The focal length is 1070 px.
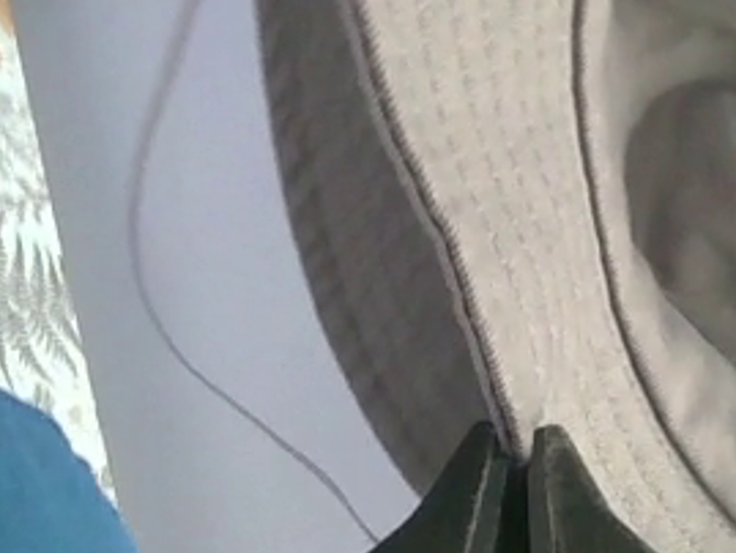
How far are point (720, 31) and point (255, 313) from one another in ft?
2.004

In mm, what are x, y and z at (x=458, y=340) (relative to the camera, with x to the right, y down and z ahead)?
(12, 8, 140)

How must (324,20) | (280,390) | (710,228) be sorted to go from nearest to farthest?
(324,20)
(710,228)
(280,390)

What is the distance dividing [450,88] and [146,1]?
28.72 inches

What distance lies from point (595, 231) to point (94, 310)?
26.88 inches

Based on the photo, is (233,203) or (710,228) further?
(233,203)

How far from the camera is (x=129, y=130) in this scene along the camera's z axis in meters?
0.822

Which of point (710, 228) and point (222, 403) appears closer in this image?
point (710, 228)

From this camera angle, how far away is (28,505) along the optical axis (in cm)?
26.2

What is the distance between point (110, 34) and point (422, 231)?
742mm

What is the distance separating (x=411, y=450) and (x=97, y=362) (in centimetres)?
68.6

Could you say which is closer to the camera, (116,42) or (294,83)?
(294,83)

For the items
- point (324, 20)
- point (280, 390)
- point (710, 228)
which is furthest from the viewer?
point (280, 390)

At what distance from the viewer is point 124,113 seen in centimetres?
82.4

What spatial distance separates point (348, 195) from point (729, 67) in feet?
0.323

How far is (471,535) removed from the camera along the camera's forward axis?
102 mm

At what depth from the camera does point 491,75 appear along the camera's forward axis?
0.493ft

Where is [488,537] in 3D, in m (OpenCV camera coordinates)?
(0.012, 0.026, 0.103)

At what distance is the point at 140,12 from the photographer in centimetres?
83.0

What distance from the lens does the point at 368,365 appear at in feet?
0.486

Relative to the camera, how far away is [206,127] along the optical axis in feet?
2.652

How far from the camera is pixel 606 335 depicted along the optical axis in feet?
0.548

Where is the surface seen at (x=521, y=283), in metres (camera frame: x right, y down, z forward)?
(0.022, 0.001, 0.148)
